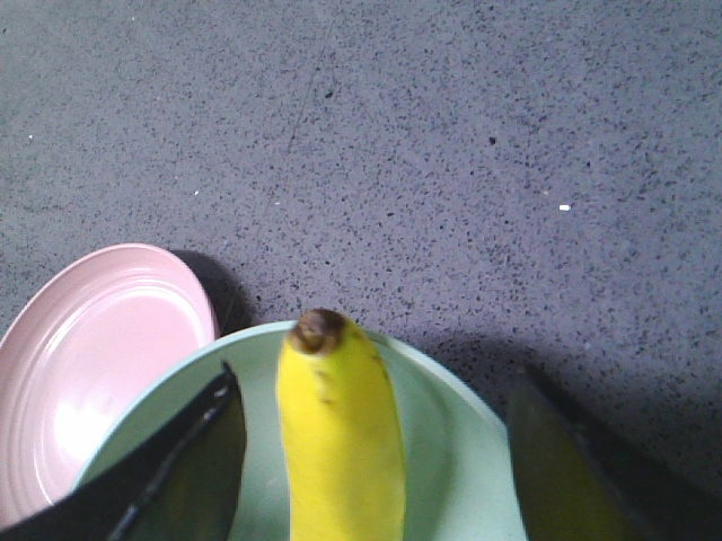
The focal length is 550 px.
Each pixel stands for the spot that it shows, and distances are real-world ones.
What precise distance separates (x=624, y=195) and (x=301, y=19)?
0.942 feet

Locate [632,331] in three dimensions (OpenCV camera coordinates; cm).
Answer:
(11.7, 3.2, 24.4)

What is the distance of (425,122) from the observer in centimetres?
34.0

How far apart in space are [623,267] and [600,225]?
24 mm

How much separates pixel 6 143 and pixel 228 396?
0.58m

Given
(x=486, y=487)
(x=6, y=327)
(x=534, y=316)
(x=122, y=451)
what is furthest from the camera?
(x=6, y=327)

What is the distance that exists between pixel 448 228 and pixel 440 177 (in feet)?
0.11

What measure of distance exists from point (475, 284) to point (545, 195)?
5.9 cm

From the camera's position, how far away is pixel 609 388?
9.40 inches

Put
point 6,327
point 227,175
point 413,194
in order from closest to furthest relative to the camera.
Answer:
point 413,194 < point 227,175 < point 6,327

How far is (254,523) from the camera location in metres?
0.25

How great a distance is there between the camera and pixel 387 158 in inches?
13.41

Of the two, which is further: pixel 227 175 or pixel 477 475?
pixel 227 175

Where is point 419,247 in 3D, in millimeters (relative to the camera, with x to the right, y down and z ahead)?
(30, -6, 306)

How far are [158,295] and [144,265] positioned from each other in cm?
2.3

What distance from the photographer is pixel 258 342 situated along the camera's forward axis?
20.7 centimetres

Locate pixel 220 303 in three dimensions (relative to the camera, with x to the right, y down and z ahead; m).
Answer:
(-0.091, 0.028, 0.348)

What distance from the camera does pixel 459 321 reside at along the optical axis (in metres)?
0.28

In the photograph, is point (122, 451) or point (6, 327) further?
point (6, 327)

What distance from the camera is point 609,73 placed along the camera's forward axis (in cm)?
30.1

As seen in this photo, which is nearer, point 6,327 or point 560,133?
point 560,133

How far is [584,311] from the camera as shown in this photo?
10.08 inches

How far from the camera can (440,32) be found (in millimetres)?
366
